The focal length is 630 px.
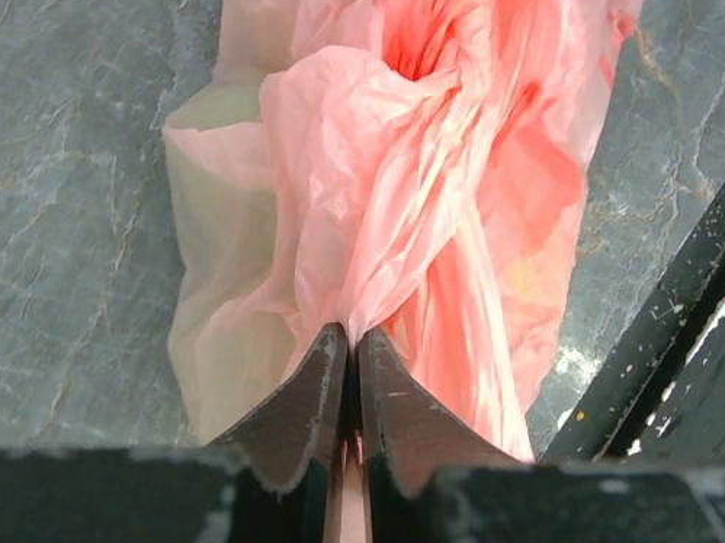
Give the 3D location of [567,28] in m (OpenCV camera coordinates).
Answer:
(0.057, -0.068, 0.174)

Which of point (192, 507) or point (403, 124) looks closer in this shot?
point (192, 507)

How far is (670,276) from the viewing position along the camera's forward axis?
333 millimetres

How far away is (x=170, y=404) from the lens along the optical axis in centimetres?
29.0

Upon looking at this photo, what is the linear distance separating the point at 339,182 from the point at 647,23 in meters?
0.257

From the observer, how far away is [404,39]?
165mm

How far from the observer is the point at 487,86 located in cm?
16.4

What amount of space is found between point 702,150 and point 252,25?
0.782 feet

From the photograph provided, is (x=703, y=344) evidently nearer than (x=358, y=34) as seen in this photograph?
No

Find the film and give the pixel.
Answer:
[419, 157]

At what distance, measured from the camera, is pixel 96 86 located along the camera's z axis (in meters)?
0.294

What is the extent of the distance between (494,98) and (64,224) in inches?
8.37

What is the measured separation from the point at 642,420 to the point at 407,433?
275 millimetres

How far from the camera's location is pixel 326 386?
0.104 metres

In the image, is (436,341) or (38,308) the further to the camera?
(38,308)

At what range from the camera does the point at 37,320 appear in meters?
0.285

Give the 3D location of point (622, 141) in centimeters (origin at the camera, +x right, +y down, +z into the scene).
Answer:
(13.4, -6.7, 32.3)

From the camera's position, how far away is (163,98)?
297 millimetres
